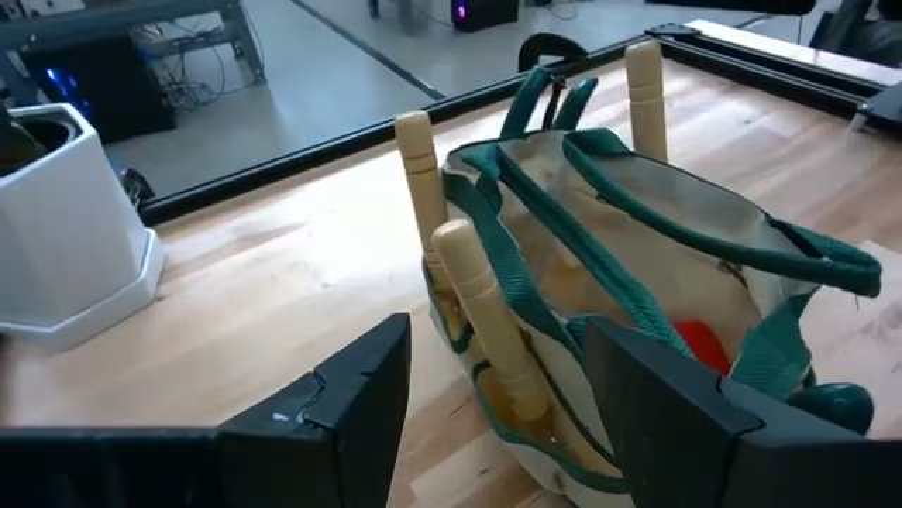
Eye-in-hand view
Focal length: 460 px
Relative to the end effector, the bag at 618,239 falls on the right.
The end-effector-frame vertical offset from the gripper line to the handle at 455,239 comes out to 0.4 centimetres up.
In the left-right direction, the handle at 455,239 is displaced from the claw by 0.9 centimetres left.
